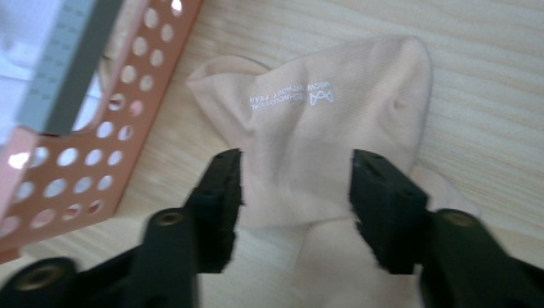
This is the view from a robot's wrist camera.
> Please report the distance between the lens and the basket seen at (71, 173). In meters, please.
0.128 m.
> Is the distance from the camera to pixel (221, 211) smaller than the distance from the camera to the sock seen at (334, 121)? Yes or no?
Yes.
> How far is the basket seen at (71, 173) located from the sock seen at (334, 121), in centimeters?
12.9 cm.
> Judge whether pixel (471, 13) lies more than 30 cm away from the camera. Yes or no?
No.
